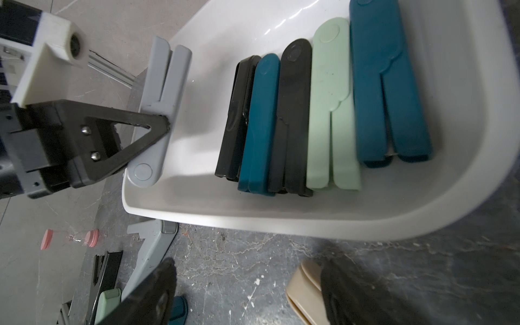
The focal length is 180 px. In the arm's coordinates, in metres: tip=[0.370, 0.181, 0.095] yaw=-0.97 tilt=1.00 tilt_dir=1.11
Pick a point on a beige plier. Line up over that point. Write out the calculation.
Beige plier: at (304, 286)
Spot straight below the gripper: (310, 255)
Offset right in the image ≈ 0.005 m (measured parallel to the ground, though from here the point appears left of the landing spot)
Offset up in the image ≈ -0.016 m
Image right, in the arm's axes = (cos(yaw), sin(yaw)) = (cos(-0.97), sin(-0.97)) = (0.565, -0.825)
Image up, in the arm's axes = (-sin(yaw), cos(yaw)) = (0.825, 0.565)
Move = offset right * image right + offset up * image up = 0.005 * (0.565, -0.825) + (-0.016) * (0.825, 0.565) = (-0.010, -0.013) m
New position = tip + move = (0.370, 0.181) + (-0.010, -0.013) = (0.360, 0.168) m
Distance to move = sqrt((-0.010)^2 + (-0.013)^2) = 0.016 m
Lined up before the move (within 0.02 m)? 0.016 < 0.02, so yes
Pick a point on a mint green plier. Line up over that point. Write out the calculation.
Mint green plier: at (329, 104)
Spot straight below the gripper: (310, 255)
Offset right in the image ≈ 0.040 m
Offset up in the image ≈ 0.107 m
Image right, in the arm's axes = (cos(yaw), sin(yaw)) = (cos(-0.97), sin(-0.97)) = (0.565, -0.825)
Image up, in the arm's axes = (-sin(yaw), cos(yaw)) = (0.825, 0.565)
Move = offset right * image right + offset up * image up = 0.040 * (0.565, -0.825) + 0.107 * (0.825, 0.565) = (0.111, 0.027) m
New position = tip + move = (0.370, 0.181) + (0.111, 0.027) = (0.481, 0.208) m
Distance to move = sqrt(0.111^2 + 0.027^2) = 0.114 m
Lined up before the move (within 0.02 m)? 0.114 >= 0.02, so no
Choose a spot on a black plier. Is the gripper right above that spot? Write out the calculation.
Black plier: at (236, 118)
Spot straight below the gripper: (310, 255)
Offset right in the image ≈ -0.054 m
Offset up in the image ≈ 0.127 m
Image right, in the arm's axes = (cos(yaw), sin(yaw)) = (cos(-0.97), sin(-0.97)) = (0.565, -0.825)
Image up, in the arm's axes = (-sin(yaw), cos(yaw)) = (0.825, 0.565)
Move = offset right * image right + offset up * image up = -0.054 * (0.565, -0.825) + 0.127 * (0.825, 0.565) = (0.074, 0.116) m
New position = tip + move = (0.370, 0.181) + (0.074, 0.116) = (0.444, 0.297) m
Distance to move = sqrt(0.074^2 + 0.116^2) = 0.138 m
Lined up (within 0.02 m)? 0.138 >= 0.02, so no
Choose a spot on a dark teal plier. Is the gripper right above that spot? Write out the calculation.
Dark teal plier: at (260, 120)
Spot straight below the gripper: (310, 255)
Offset right in the image ≈ -0.026 m
Offset up in the image ≈ 0.116 m
Image right, in the arm's axes = (cos(yaw), sin(yaw)) = (cos(-0.97), sin(-0.97)) = (0.565, -0.825)
Image up, in the arm's axes = (-sin(yaw), cos(yaw)) = (0.825, 0.565)
Move = offset right * image right + offset up * image up = -0.026 * (0.565, -0.825) + 0.116 * (0.825, 0.565) = (0.081, 0.087) m
New position = tip + move = (0.370, 0.181) + (0.081, 0.087) = (0.451, 0.268) m
Distance to move = sqrt(0.081^2 + 0.087^2) = 0.119 m
Lined up (within 0.02 m)? 0.119 >= 0.02, so no
